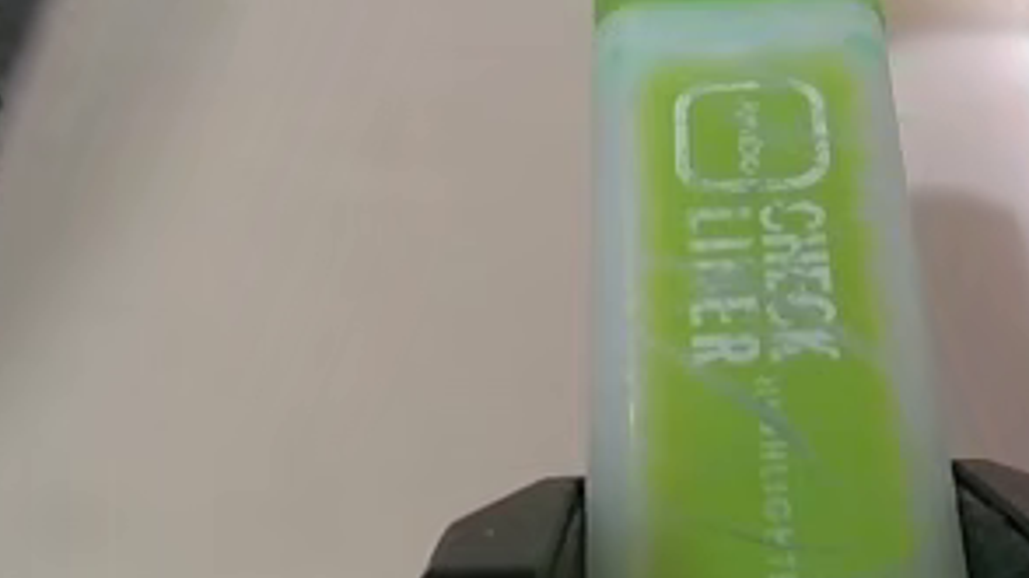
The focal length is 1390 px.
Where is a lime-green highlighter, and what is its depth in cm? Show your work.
Position in the image: (778, 408)
Edge pixels: (593, 388), (932, 388)
Size in pixels = 932 - 593 = 339 px
Physical size ~ 2.3 cm
Depth = focal length * physical size / size in pixels = 1390 * 2.3 / 339 = 9.4 cm
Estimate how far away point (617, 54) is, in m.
0.113
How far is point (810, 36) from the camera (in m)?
0.110
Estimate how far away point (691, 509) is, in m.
0.089
